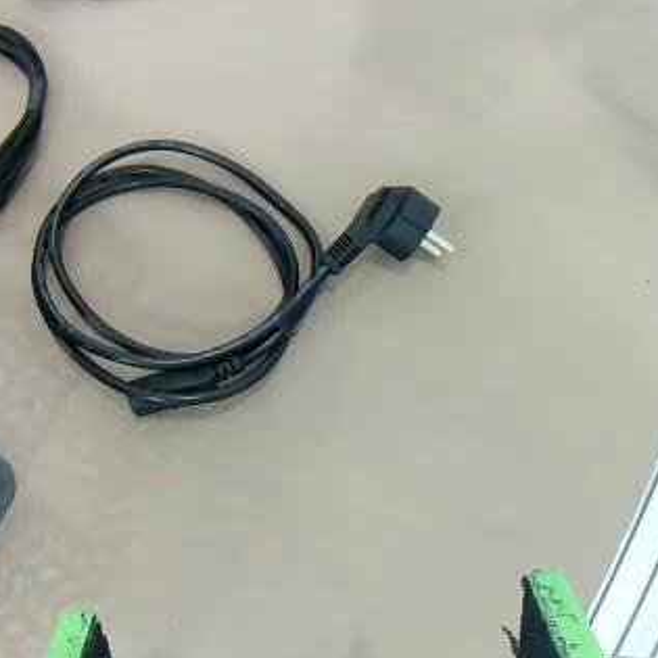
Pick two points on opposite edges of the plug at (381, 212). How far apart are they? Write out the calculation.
Real span ≈ 3.4 cm
Opposite edges: (378, 190), (388, 252)
Apparent span = √((388 − 378)² + (252 − 190)²) = 63 px
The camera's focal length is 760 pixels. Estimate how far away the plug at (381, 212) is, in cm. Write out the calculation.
Depth = focal length × real span ÷ apparent span = 760 × 3.4 ÷ 63 = 41.0 cm
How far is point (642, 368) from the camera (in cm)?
39.9
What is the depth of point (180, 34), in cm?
46.0
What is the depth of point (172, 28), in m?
0.46
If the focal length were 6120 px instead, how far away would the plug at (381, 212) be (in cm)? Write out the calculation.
Depth = focal length × real span ÷ apparent span = 6120 × 3.4 ÷ 63 = 330.3 cm
